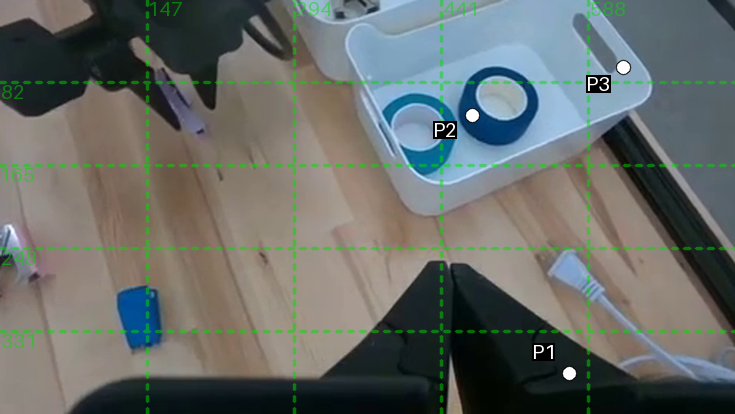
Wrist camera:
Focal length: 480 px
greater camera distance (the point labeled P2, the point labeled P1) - The point labeled P2.
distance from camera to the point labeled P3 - 13.6 in.
